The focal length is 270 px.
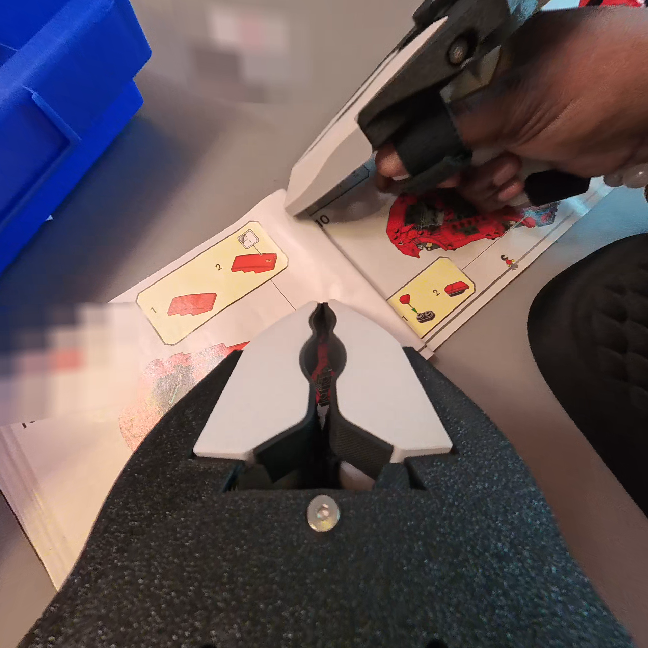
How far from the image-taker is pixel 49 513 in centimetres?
11.9

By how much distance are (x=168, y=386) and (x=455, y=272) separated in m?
0.17

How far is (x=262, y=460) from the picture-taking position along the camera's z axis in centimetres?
6.5

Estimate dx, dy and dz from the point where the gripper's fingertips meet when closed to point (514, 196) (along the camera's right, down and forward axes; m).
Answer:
(0.103, -0.060, 0.002)

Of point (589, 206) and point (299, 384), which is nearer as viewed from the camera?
point (299, 384)

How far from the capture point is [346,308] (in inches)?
4.69

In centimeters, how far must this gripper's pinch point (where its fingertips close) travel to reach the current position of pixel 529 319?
11.5

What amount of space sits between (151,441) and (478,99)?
166 millimetres

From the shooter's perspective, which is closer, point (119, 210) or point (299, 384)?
point (299, 384)

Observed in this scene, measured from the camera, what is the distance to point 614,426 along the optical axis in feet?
0.41

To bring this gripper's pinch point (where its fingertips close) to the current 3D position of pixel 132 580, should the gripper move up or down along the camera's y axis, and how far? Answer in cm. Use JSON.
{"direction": "down", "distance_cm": 4.9}

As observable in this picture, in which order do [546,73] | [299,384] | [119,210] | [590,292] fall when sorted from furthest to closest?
[119,210], [590,292], [546,73], [299,384]

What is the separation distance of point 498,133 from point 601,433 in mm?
147

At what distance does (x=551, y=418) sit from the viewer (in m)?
0.14

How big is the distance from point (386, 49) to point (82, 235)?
0.24 m

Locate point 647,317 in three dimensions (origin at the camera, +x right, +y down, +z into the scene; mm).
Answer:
(160, -3, 135)

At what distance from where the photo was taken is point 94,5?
4.55 inches

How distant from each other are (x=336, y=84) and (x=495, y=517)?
0.810ft

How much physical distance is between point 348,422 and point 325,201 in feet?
0.44

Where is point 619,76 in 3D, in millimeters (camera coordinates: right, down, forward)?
(109, -91, 100)

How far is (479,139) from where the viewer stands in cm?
11.8

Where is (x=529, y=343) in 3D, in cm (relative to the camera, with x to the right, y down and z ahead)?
(11.2, 1.0, 14.9)

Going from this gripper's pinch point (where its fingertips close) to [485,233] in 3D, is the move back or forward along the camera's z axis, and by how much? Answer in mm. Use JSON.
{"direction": "forward", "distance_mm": 20}

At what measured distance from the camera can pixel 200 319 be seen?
0.474 feet

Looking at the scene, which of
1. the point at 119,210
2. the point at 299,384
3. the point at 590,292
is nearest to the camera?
the point at 299,384

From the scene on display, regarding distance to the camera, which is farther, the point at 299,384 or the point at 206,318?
the point at 206,318

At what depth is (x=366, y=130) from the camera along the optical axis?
10.8 centimetres
